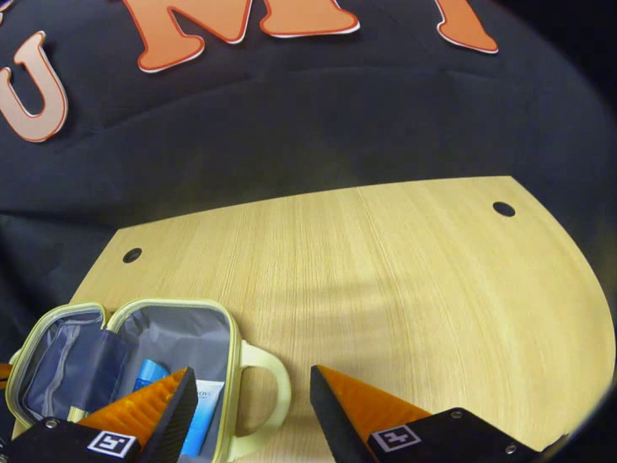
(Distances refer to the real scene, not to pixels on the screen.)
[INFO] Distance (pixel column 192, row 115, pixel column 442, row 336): 53.5 cm.
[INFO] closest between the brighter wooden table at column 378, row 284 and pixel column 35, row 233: The brighter wooden table at column 378, row 284.
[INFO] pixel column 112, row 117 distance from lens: 36.0 cm.
